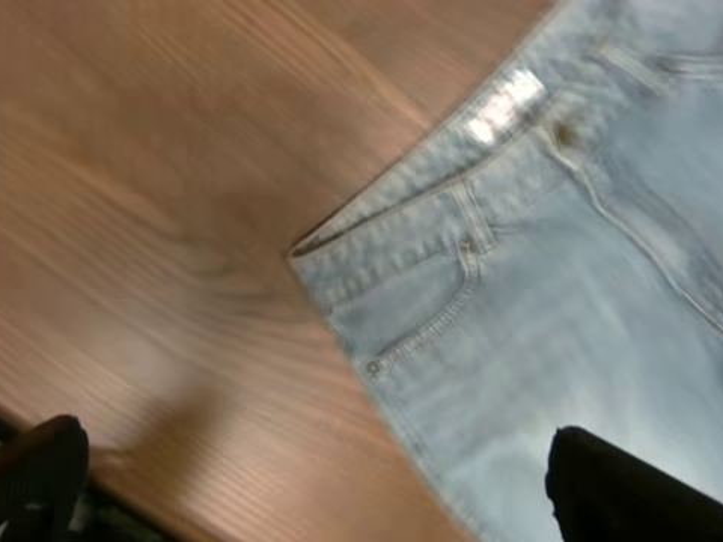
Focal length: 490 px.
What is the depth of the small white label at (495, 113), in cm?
30.8
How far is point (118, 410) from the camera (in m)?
0.36
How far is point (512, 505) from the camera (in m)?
0.38
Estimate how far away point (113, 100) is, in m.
0.32
